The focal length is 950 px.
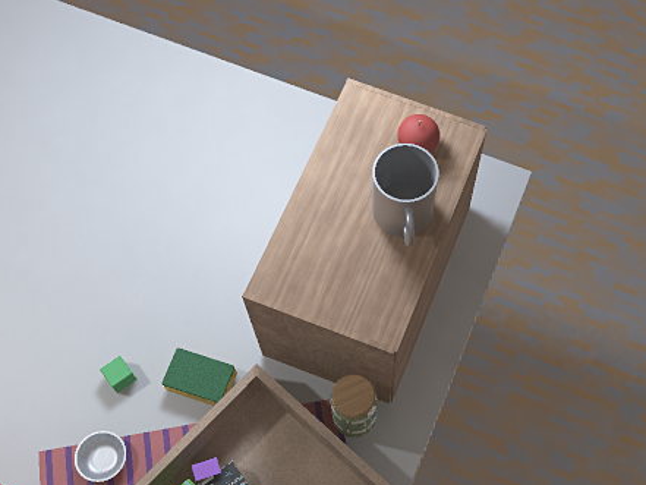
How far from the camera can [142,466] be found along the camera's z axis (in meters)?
1.483

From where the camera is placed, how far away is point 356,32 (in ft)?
9.084

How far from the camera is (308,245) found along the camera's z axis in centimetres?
132.7

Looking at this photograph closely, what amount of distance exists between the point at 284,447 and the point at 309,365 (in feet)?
0.437

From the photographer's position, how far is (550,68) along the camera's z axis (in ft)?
8.843

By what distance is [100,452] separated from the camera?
1.491 m

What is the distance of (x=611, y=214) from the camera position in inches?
98.39

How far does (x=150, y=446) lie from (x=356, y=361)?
37.4cm

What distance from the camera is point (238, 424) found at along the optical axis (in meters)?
1.499

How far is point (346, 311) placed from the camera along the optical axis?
1285 millimetres

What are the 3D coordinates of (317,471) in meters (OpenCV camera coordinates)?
(-0.009, 0.354, 1.463)

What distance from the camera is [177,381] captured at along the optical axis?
1.495 m

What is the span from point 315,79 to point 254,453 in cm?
146.4

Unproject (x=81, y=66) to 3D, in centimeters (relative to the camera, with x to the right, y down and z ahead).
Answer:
(-43.8, -32.0, 178.7)

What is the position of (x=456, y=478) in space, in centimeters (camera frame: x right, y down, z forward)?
(31.9, 56.6, 223.6)
